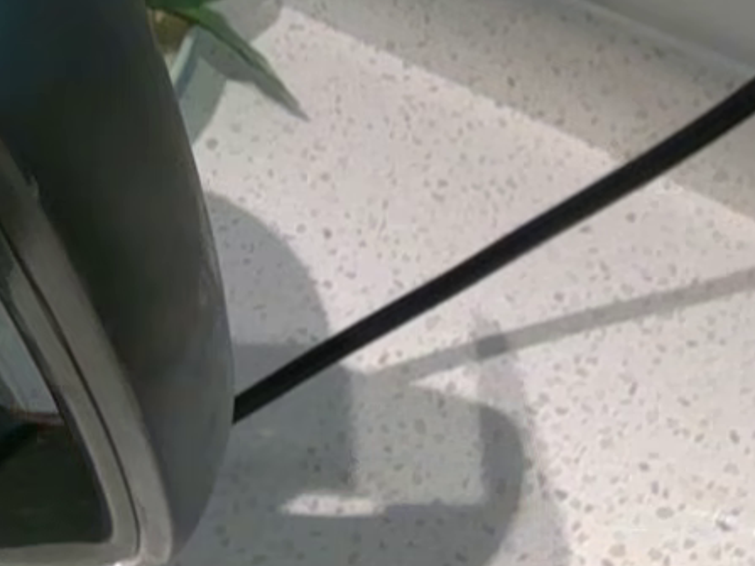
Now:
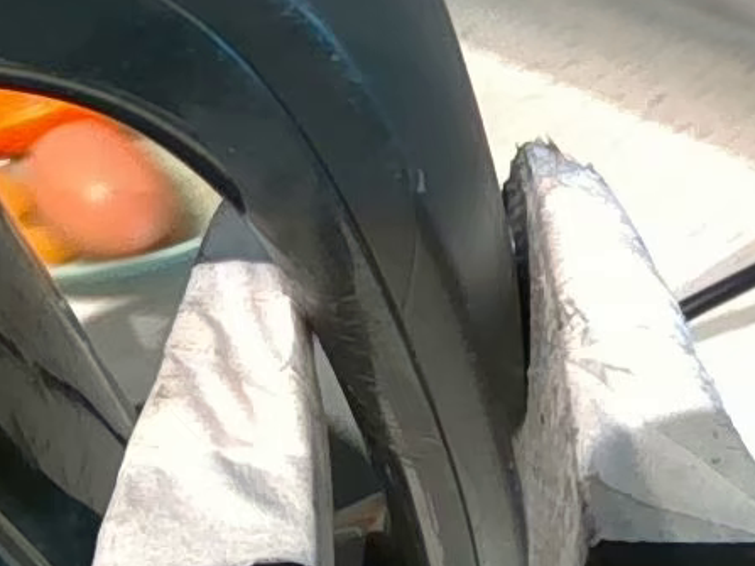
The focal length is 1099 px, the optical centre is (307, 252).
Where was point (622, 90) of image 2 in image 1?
[478, 72]
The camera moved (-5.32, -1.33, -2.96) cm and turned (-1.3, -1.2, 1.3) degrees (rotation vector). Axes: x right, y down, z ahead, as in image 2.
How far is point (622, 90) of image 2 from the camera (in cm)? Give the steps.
In image 1: (478, 72)
Lens distortion: small
Corrected for the turn = (478, 72) rotated by (1.3, 1.2, -1.3) degrees = (498, 41)
Shift in x = 498 − 622 = -124 px
Pixels from centre = 498 − 307 = 191 px
Depth = (focal length × move right − pixels from centre × move ahead) ÷ shift = (1099 × (-5.32) − 191 × (-2.96)) ÷ (-124) = (-5846.68 − (-565.36)) ÷ (-124) = -5281.32 ÷ (-124) = 42.6 cm
